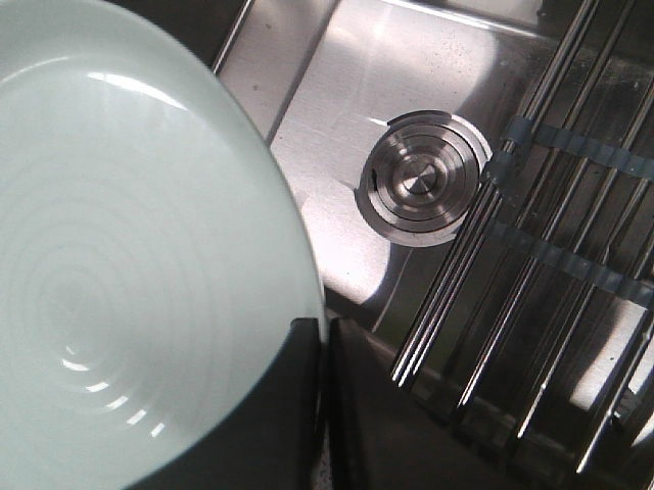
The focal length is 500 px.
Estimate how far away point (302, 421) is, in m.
0.075
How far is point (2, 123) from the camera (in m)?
0.161
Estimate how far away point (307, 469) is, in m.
0.062
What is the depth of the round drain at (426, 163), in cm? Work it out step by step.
True span ≈ 13.9 cm
Endpoints: (390, 239), (450, 114)
Span in the image = √((450 - 390)² + (239 - 114)²) = 139 px
Distance = focal length × true span / span in the image = 500 × 13.9 / 139 = 50.0 cm
